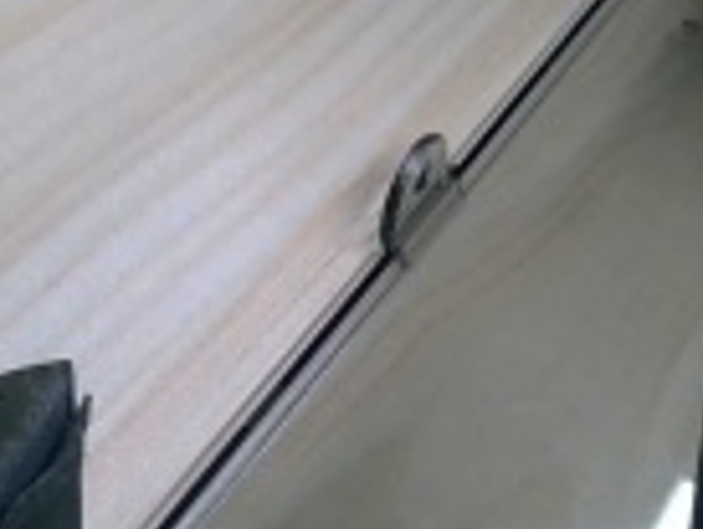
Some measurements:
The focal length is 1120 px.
- straight-line distance the surface at x=192, y=187 to the surface at x=613, y=310: 2.8 in
- direct distance the surface at x=315, y=33–the surface at x=269, y=249: 1.9 in
- the surface at x=141, y=100 depth value: 7.1 in
- proximity winner the surface at x=315, y=33 vs the surface at x=79, y=187: The surface at x=79, y=187
- camera-to-surface at x=643, y=336 distance: 7.2 in
